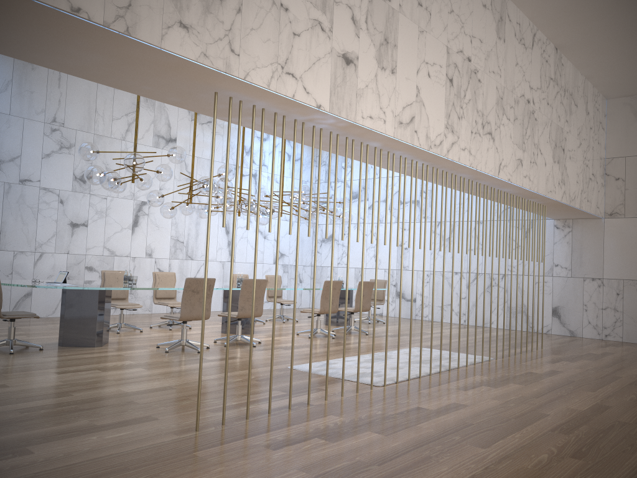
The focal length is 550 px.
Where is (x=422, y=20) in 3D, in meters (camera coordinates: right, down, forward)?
(1.08, -2.29, 5.78)

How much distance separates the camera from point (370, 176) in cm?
1539

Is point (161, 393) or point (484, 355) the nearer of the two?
point (161, 393)

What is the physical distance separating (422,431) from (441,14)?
443 cm

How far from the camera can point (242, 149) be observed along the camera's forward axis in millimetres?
9829

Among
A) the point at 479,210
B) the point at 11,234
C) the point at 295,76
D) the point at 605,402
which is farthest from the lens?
the point at 11,234

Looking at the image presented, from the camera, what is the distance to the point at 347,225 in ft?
51.8

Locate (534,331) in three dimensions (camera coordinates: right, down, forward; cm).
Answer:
(477, 204, 1221)

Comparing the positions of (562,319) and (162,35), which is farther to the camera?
(562,319)

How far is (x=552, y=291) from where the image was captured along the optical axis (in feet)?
39.4

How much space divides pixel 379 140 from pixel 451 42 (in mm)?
1710

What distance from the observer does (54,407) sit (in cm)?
437

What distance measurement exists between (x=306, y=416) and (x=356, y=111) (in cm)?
264

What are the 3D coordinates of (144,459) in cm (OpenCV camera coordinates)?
(-105, 133, 333)

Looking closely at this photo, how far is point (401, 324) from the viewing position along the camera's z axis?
41.3 ft

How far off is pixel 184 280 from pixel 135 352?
6.05 metres

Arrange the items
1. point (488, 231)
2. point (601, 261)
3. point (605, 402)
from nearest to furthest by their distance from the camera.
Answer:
point (605, 402)
point (601, 261)
point (488, 231)

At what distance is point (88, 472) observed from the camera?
307 cm

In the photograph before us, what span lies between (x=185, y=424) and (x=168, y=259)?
908 centimetres

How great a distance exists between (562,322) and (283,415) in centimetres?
922

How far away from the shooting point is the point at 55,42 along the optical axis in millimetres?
3382

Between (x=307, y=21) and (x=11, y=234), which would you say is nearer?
(x=307, y=21)

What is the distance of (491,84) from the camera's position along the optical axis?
7.12 metres
